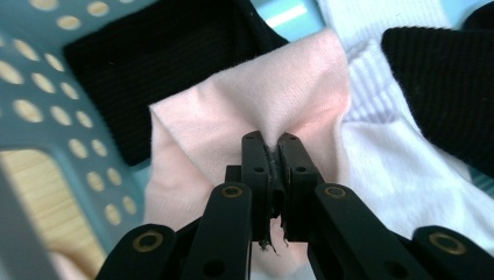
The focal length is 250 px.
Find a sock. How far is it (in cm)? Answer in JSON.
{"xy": [166, 47], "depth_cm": 13.3}
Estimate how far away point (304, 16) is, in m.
0.15
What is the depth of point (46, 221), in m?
0.14
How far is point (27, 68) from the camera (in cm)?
9.7
